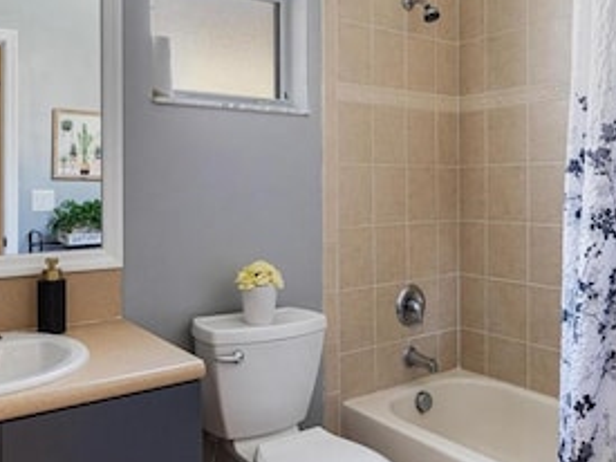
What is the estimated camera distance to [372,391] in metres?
2.36

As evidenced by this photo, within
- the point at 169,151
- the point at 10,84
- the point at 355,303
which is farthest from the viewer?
the point at 355,303

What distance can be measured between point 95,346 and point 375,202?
4.09 ft

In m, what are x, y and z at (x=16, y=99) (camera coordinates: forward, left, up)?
(1.54, 0.79, 0.36)

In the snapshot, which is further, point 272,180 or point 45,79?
point 272,180

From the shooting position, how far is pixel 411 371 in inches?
97.8

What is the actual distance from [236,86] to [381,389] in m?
1.28

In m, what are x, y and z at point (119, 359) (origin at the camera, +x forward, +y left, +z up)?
(1.33, 0.43, -0.29)

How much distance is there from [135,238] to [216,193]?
31 centimetres

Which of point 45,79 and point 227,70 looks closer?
point 45,79

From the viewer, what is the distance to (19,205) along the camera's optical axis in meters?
1.55

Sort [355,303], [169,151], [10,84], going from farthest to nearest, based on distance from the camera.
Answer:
[355,303], [169,151], [10,84]

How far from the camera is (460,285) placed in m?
2.65

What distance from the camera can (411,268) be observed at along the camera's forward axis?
247 cm

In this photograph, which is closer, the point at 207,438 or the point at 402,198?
the point at 207,438

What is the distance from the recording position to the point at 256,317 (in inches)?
72.0

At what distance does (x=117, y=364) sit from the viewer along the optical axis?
1.30m

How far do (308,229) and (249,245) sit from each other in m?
0.25

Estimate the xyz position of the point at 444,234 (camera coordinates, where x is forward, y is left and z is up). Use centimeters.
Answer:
(259, -56, -1)

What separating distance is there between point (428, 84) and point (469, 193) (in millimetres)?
491

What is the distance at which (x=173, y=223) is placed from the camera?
5.99 feet

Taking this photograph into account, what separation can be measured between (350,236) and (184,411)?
1.11 meters

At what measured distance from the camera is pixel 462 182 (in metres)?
2.63
